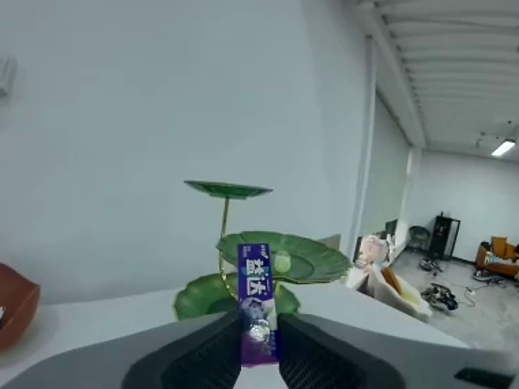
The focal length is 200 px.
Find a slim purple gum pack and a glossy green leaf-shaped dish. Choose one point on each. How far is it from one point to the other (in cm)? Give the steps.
Slim purple gum pack: at (259, 346), depth ≈ 10.0 cm
Glossy green leaf-shaped dish: at (316, 263), depth ≈ 32.4 cm
Difference in the image plane ≈ 9.6 cm
Depth difference = 32.4 - 10.0 = 22.4 cm
Straight-line distance = sqrt(difference in the image plane^2 + depth difference^2) = sqrt(9.6^2 + 22.4^2) = 24.4 cm
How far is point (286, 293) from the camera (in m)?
0.45
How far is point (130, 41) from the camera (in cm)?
39.0
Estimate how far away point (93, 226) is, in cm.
44.1
